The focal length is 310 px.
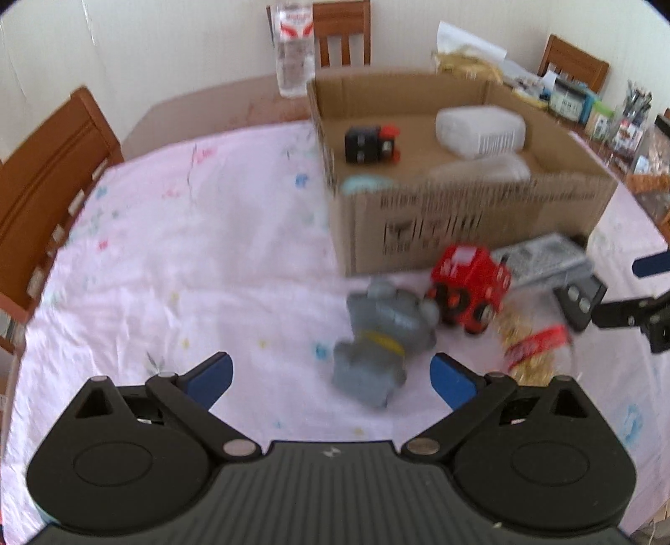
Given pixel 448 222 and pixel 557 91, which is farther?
pixel 557 91

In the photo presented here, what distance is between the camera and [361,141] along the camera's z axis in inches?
10.09

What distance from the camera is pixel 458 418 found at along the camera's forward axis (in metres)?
0.069

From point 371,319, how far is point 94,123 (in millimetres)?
580

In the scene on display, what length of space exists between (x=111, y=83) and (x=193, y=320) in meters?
1.408

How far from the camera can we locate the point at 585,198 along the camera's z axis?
18.3 centimetres

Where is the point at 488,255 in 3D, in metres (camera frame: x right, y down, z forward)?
(0.095, -0.016, 0.172)

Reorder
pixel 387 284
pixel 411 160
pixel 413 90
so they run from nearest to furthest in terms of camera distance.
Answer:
pixel 387 284
pixel 411 160
pixel 413 90

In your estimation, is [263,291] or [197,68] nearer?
[263,291]

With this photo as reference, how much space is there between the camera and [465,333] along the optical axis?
193mm

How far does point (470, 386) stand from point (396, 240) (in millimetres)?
117

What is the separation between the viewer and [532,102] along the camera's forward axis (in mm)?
450

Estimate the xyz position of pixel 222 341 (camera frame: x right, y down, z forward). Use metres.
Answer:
(-0.072, 0.040, 0.196)

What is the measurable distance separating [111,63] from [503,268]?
4.983 feet

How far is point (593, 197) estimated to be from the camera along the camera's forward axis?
18.3cm

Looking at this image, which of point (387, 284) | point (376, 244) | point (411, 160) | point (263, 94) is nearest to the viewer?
point (387, 284)

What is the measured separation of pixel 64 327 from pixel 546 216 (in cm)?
41.7

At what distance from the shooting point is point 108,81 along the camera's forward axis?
875mm

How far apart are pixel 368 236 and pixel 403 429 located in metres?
0.117

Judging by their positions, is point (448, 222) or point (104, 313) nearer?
point (448, 222)

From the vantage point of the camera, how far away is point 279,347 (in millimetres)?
195

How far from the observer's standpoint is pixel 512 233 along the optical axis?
206mm

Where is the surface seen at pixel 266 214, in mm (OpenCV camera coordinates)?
(-57, -60, 268)
